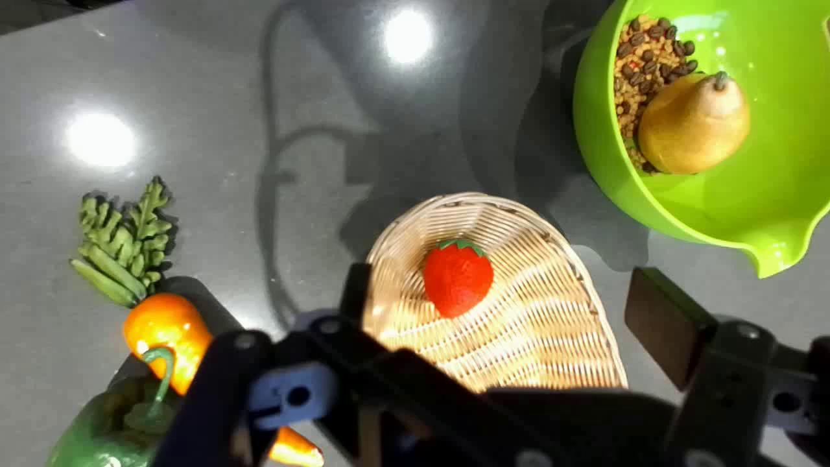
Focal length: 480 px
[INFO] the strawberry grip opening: 4.6 cm
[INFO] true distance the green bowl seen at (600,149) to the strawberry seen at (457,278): 11.6 cm
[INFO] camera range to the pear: 30.0 cm
